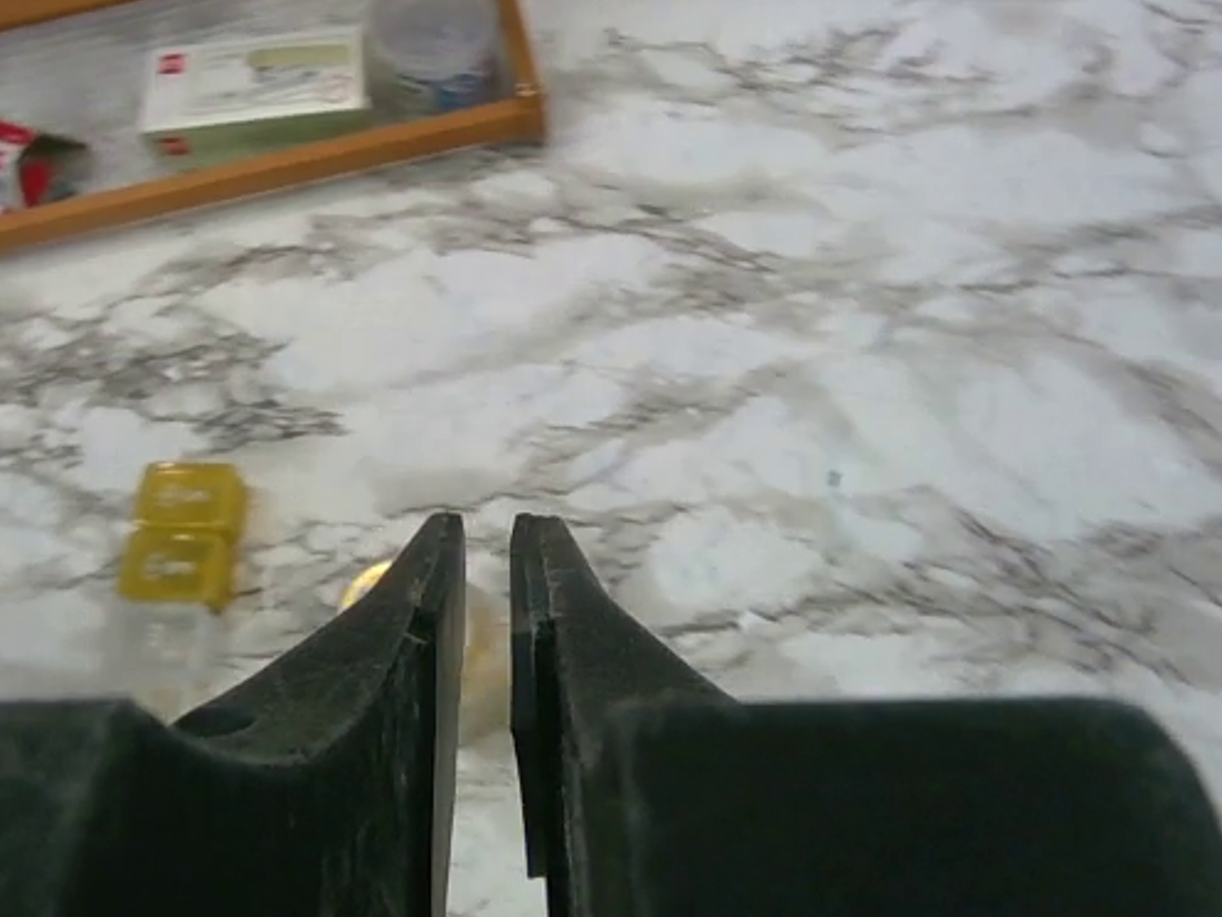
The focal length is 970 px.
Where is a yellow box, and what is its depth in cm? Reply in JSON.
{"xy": [193, 496], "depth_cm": 39.2}
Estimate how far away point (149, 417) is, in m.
0.440
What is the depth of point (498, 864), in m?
0.342
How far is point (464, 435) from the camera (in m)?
0.419
